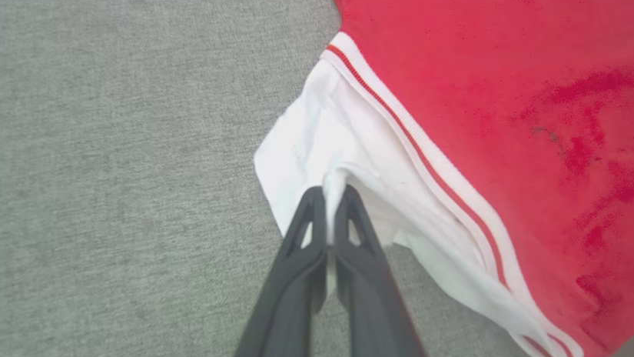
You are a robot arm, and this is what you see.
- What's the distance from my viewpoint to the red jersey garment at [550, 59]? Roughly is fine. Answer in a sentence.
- The range from the camera to the red jersey garment at [550, 59] is 19 centimeters.
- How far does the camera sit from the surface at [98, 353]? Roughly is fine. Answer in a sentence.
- From the lens, the surface at [98, 353] is about 14 centimeters away.
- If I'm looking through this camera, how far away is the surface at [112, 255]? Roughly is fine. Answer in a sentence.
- The surface at [112, 255] has a depth from the camera of 15 centimeters.
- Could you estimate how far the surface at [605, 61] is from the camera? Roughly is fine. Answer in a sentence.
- The estimated depth of the surface at [605, 61] from the camera is 18 centimeters.
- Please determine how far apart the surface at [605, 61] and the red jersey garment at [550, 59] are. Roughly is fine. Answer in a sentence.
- A string stretched from the surface at [605, 61] to the red jersey garment at [550, 59] would measure 3 centimeters.
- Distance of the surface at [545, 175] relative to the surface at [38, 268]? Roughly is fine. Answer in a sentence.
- The surface at [38, 268] and the surface at [545, 175] sit about 21 centimeters from each other.
